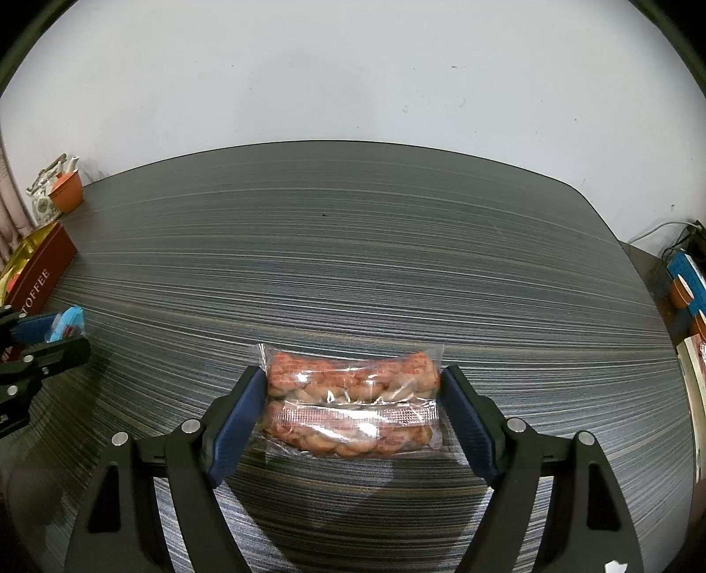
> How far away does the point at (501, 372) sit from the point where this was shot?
It's roughly 125 millimeters from the lens.
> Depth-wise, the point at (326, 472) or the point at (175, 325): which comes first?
The point at (326, 472) is closest.
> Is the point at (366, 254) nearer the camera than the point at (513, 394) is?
Nope.
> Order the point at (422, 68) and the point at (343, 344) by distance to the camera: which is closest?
The point at (343, 344) is the nearer one.
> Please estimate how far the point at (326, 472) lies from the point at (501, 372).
The distance is about 100 millimeters.
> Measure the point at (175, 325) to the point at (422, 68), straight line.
376 millimeters or so.
